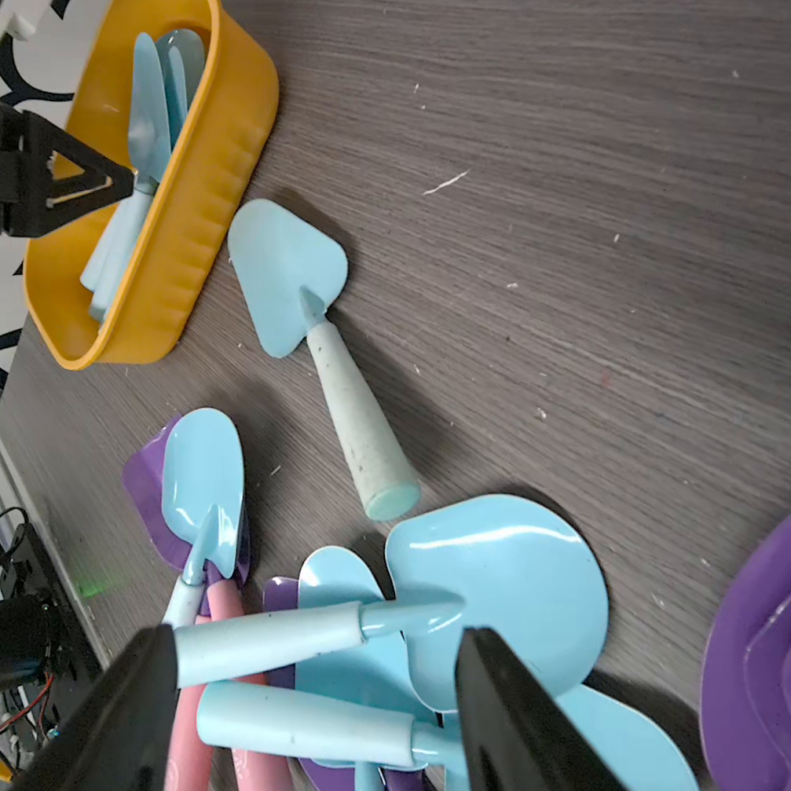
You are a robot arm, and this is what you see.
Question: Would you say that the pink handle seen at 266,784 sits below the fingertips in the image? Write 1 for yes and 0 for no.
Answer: 1

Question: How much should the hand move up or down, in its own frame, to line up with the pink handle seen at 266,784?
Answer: down by 7.5 inches

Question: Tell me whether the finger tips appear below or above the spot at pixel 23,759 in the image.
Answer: above

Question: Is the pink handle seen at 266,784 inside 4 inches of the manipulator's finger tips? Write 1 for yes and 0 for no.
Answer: 0

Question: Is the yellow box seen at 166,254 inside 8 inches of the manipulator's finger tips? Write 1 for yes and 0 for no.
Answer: 0

